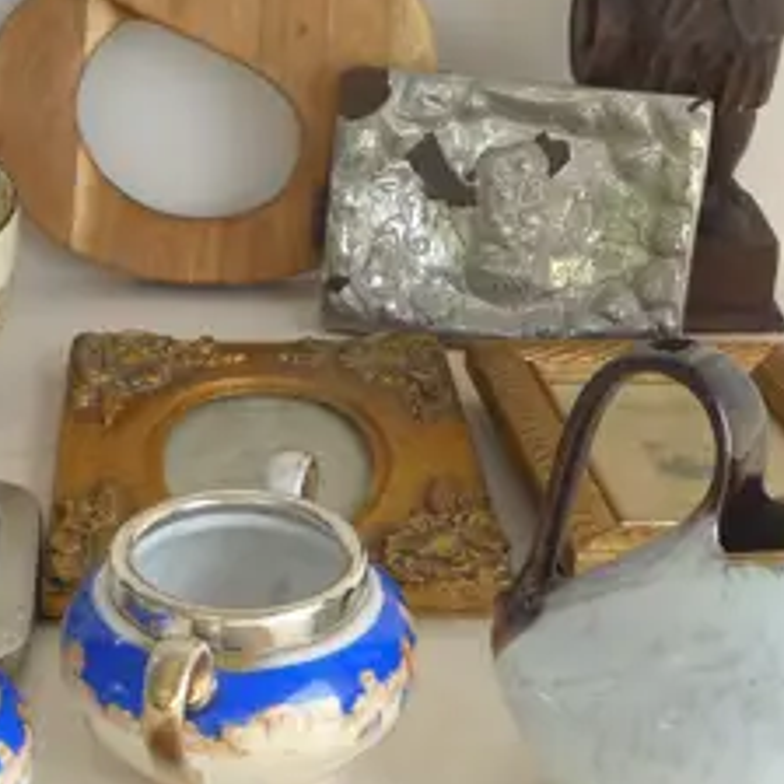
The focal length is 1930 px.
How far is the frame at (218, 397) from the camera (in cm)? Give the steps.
Edges: (44, 524), (503, 524)
Actual span ≈ 18.4 cm
Apparent span = 503 − 44 = 459 px
Distance = focal length × actual span ÷ apparent span = 1930 × 18.4 ÷ 459 = 77.4 cm
